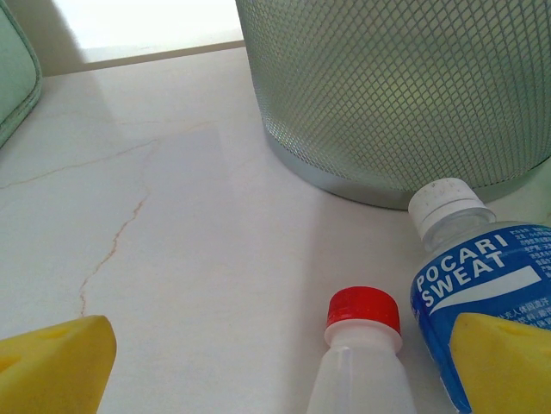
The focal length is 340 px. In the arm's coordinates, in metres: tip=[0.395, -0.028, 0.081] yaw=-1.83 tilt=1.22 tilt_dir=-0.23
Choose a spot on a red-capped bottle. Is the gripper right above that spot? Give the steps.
Red-capped bottle: pixel (362, 345)
Spot straight below the gripper: (292, 398)
Error right in the image ≈ 0.027 m
Error up in the image ≈ 0.009 m
Image right, in the arm's axes = (cos(yaw), sin(yaw)) = (cos(-1.83), sin(-1.83)) = (-0.256, -0.967)
Image up, in the arm's axes = (-sin(yaw), cos(yaw)) = (0.967, -0.256)
Move = error right * image right + error up * image up = 0.027 * (-0.256, -0.967) + 0.009 * (0.967, -0.256) = (0.002, -0.028) m
New position = tip + move = (0.395, -0.028) + (0.002, -0.028) = (0.397, -0.056) m
Length of the move = sqrt(0.002^2 + (-0.028)^2) = 0.028 m
Lined up (within 0.02 m)? 0.028 >= 0.02, so no
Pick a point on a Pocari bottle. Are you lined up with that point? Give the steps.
Pocari bottle: pixel (469, 276)
Spot straight below the gripper: (292, 398)
Error right in the image ≈ 0.060 m
Error up in the image ≈ 0.018 m
Image right, in the arm's axes = (cos(yaw), sin(yaw)) = (cos(-1.83), sin(-1.83)) = (-0.256, -0.967)
Image up, in the arm's axes = (-sin(yaw), cos(yaw)) = (0.967, -0.256)
Move = error right * image right + error up * image up = 0.060 * (-0.256, -0.967) + 0.018 * (0.967, -0.256) = (0.002, -0.063) m
New position = tip + move = (0.395, -0.028) + (0.002, -0.063) = (0.397, -0.091) m
Length of the move = sqrt(0.002^2 + (-0.063)^2) = 0.063 m
Lined up (within 0.02 m)? 0.063 >= 0.02, so no
